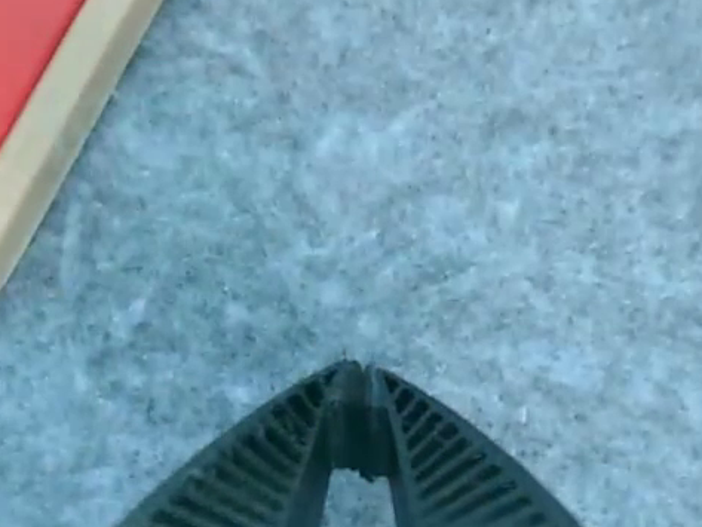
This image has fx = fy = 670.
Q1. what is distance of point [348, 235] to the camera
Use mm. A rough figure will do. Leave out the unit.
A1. 140

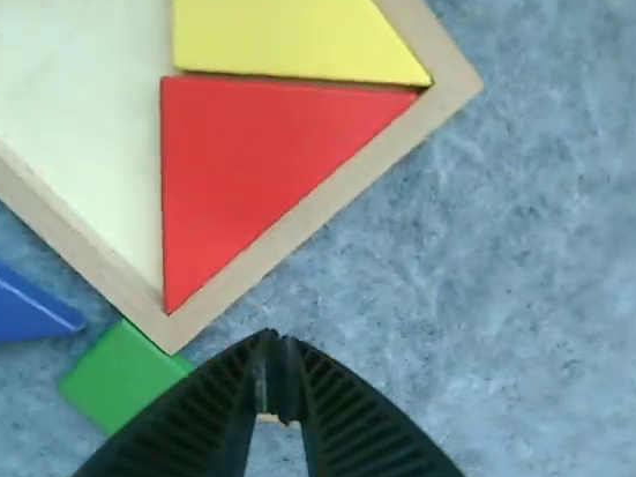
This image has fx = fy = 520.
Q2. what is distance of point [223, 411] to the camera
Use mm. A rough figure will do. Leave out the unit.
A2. 95

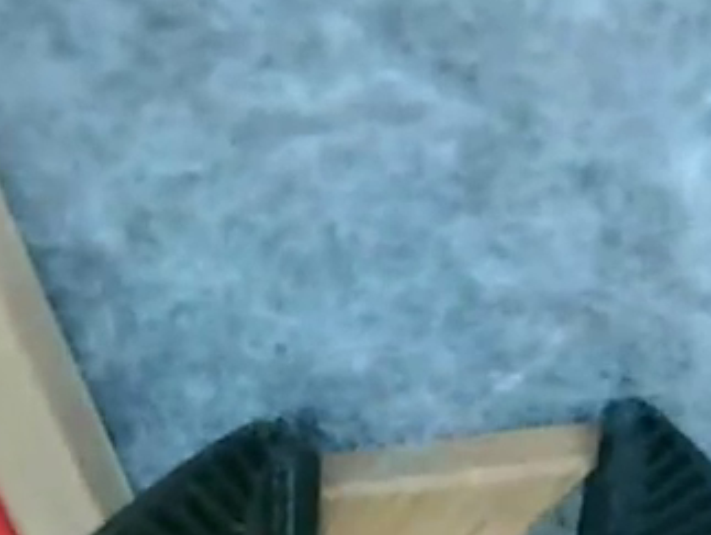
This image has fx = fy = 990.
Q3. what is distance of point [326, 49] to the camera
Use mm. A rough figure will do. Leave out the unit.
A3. 97

